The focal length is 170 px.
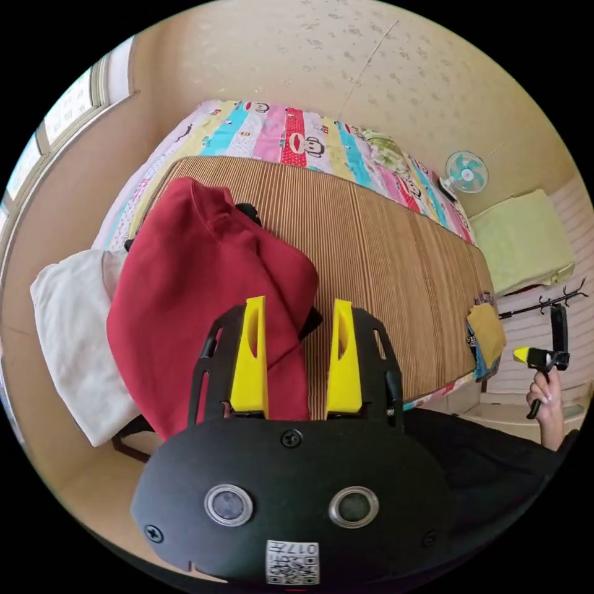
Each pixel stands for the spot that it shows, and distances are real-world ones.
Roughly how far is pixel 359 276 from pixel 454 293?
52.6 centimetres

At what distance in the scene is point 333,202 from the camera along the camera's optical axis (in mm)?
490

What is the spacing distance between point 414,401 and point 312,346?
349mm

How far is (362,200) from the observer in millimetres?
535

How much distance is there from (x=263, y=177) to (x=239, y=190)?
98 mm

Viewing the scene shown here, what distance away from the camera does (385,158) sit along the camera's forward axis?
69.2cm

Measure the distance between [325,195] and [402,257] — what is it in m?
0.32

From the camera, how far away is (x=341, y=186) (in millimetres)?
525

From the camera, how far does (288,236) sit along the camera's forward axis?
0.42 metres

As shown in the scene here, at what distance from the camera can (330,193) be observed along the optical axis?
498mm

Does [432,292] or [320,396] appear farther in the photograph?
[432,292]

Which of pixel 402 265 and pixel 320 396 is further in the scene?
pixel 402 265

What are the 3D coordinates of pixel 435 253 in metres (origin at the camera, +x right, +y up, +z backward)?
(0.585, 0.213, -0.594)

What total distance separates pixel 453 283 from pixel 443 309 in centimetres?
19.4

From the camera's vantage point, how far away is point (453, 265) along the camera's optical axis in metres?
0.63

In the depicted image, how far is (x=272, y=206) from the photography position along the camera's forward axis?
0.43 metres

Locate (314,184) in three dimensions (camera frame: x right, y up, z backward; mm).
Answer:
(49, 386, -489)

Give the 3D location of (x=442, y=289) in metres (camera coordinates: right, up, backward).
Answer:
(0.558, 0.054, -0.546)

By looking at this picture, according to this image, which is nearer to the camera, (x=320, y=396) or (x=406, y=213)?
(x=320, y=396)

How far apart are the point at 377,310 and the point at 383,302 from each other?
36 mm

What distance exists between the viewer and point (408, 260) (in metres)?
0.52
